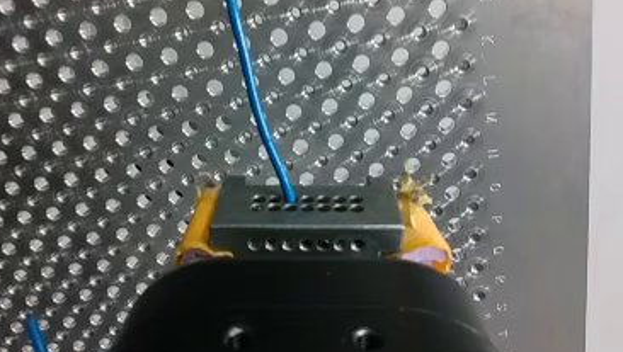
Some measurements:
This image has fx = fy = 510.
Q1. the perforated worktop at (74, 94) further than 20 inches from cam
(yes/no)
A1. no

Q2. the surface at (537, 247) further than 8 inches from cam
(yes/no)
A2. yes

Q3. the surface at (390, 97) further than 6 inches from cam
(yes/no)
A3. yes

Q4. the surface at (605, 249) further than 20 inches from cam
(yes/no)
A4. no

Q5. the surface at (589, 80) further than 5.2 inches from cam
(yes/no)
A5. yes

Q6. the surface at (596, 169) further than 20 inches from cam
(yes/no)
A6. no

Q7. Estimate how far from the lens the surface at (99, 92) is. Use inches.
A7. 11.1

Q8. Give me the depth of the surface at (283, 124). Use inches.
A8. 11.1

